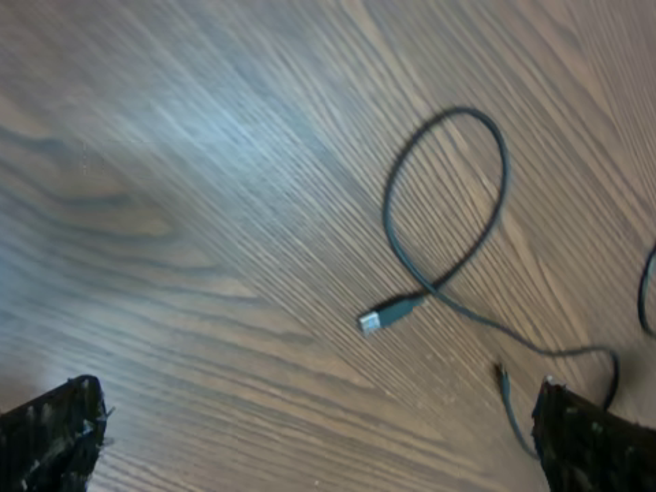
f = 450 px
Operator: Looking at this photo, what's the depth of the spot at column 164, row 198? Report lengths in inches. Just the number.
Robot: 8.9
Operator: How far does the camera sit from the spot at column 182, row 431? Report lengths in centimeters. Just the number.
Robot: 26.5
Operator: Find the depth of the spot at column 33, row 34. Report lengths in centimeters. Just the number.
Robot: 18.6
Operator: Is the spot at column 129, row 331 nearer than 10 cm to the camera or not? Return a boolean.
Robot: false
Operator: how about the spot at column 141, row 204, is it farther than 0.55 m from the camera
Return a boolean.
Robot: false
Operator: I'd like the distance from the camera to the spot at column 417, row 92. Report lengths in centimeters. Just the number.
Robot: 27.2
